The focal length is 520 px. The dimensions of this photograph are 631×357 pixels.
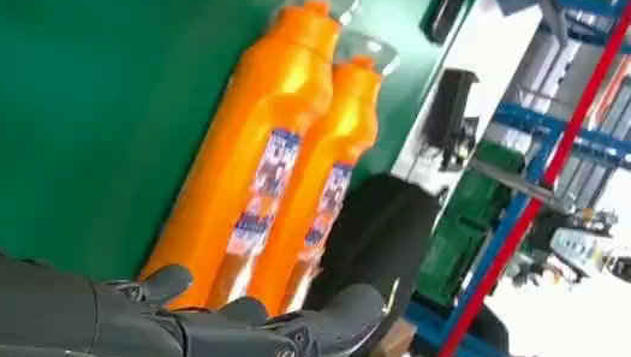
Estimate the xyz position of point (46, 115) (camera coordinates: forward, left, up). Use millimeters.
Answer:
(276, 151, 35)

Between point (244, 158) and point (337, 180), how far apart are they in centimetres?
14.4

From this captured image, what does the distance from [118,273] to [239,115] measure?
6.09 inches

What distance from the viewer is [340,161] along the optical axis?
488 millimetres

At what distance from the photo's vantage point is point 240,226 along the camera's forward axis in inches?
15.02

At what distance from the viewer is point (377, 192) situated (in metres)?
0.691

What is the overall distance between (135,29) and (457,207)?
2.252 m

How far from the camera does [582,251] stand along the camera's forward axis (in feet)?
11.780

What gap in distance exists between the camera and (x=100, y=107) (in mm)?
306

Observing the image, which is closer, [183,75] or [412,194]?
[183,75]

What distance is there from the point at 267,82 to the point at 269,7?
7.4 centimetres

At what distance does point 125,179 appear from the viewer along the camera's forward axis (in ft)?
1.150

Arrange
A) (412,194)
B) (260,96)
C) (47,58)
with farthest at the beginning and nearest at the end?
1. (412,194)
2. (260,96)
3. (47,58)

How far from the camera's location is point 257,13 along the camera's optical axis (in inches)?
15.50

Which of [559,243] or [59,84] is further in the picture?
[559,243]

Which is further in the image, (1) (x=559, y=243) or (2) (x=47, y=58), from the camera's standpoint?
(1) (x=559, y=243)

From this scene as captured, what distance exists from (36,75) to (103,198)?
0.106m

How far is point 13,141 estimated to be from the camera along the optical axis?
265 mm

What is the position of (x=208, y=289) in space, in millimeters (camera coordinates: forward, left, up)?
(381, 81, -83)

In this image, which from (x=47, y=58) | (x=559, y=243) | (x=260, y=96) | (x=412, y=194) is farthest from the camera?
(x=559, y=243)

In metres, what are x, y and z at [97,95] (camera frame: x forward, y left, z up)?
(0.301, 0.132, 0.050)

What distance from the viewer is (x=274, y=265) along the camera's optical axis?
1.596ft

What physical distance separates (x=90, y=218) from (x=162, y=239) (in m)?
0.064
